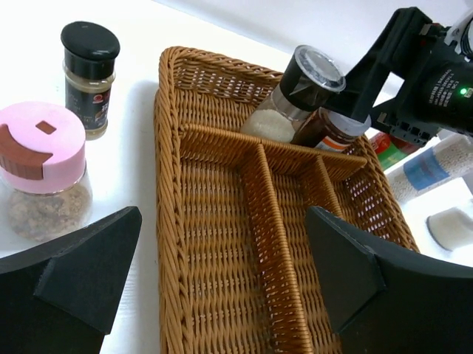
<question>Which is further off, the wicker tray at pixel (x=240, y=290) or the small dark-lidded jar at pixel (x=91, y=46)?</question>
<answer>The wicker tray, I'd say.</answer>
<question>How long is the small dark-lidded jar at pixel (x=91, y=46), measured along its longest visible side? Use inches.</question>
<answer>About 4.2 in.</answer>
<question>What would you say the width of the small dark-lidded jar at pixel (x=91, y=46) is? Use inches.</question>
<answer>roughly 1.5 in</answer>
